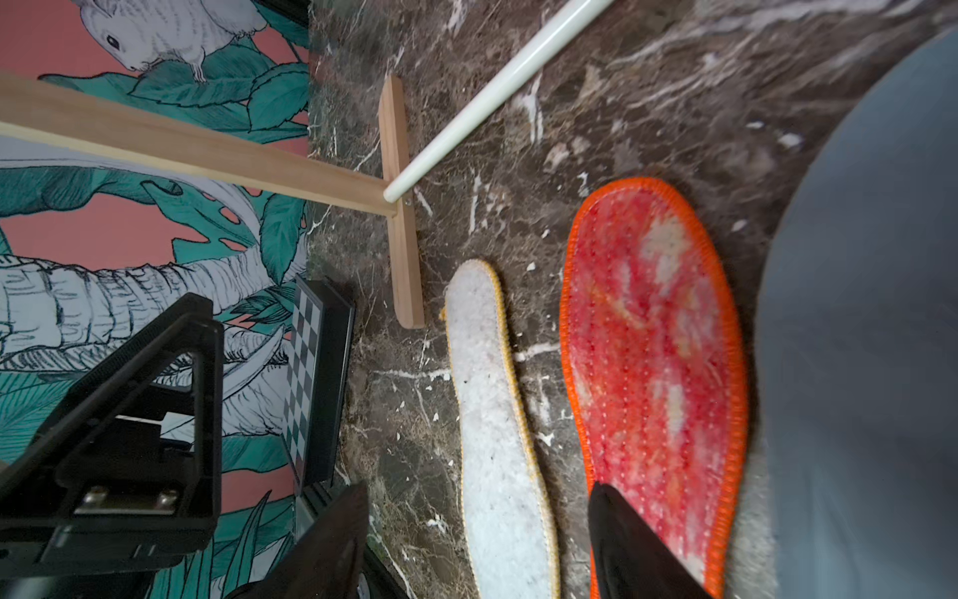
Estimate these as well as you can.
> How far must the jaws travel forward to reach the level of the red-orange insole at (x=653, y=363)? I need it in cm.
5.6
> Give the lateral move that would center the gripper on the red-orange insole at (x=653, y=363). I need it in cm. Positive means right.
+7.5
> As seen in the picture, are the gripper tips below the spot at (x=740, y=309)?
yes
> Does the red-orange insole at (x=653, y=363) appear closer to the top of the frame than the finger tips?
yes
